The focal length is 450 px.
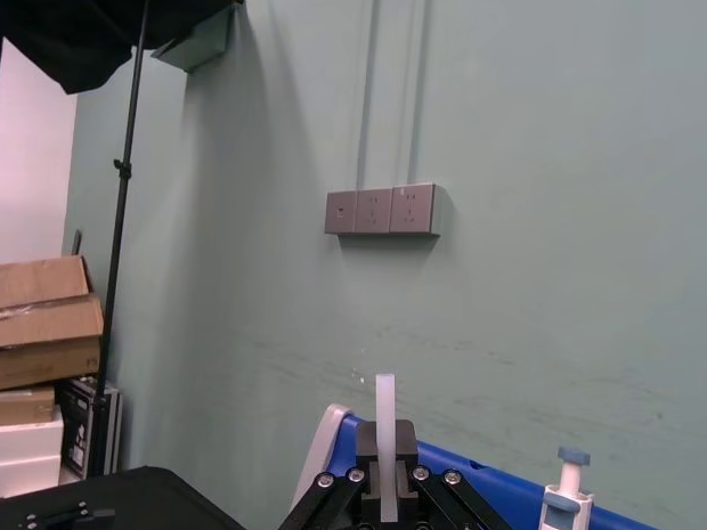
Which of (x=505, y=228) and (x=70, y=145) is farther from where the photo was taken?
(x=70, y=145)

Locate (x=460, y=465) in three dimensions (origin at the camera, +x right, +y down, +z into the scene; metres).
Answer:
(0.078, 0.148, 0.325)

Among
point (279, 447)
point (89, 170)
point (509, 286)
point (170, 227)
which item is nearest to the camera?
point (509, 286)

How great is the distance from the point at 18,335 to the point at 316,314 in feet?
3.860

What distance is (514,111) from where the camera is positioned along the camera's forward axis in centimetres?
71.8

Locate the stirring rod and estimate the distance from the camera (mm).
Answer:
[387,434], 155 mm

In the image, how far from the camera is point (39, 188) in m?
2.264

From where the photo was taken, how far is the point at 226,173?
1.291m

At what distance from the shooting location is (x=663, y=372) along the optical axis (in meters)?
0.553

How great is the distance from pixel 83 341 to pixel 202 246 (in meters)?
0.715

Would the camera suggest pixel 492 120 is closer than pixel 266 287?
Yes

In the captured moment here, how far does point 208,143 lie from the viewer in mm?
1378

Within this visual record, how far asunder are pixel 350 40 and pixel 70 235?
1.960 m

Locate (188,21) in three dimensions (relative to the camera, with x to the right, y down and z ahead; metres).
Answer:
(-0.407, -0.603, 1.117)

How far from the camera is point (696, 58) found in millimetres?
563

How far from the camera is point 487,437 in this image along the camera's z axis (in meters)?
0.699

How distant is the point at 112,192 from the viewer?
193.9 cm

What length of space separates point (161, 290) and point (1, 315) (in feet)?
1.769
